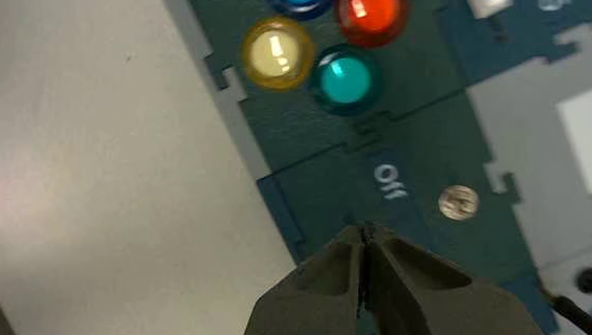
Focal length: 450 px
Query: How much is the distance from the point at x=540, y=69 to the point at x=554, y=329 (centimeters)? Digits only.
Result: 13.2
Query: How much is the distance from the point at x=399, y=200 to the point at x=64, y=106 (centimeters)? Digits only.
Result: 23.4
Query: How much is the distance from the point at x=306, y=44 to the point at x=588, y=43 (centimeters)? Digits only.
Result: 12.7
